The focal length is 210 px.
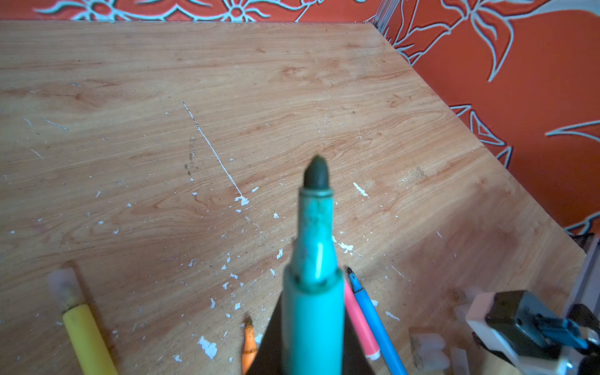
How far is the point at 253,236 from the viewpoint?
0.250m

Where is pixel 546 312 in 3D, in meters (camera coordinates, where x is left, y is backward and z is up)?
(-0.177, -0.155, -0.091)

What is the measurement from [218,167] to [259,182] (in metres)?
0.056

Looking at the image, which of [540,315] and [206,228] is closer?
[540,315]

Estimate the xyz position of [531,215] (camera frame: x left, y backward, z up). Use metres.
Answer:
(-0.445, -0.413, -0.065)

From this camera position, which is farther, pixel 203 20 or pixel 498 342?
pixel 203 20

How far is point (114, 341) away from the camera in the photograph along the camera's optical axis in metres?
0.179

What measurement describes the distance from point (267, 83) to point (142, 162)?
0.230 m

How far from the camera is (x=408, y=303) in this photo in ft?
0.864

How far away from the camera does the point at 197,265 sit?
8.68 inches

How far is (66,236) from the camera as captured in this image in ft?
0.664

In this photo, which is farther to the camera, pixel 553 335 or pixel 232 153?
pixel 232 153

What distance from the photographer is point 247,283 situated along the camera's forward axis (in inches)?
8.88

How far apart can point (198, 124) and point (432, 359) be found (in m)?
0.398

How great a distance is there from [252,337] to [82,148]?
27.4cm

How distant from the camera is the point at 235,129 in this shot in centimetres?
31.5

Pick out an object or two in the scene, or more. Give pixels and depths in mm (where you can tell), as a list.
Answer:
- tabletop (194, 81): 336 mm
- green pen (313, 259)

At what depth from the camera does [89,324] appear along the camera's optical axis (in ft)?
0.569
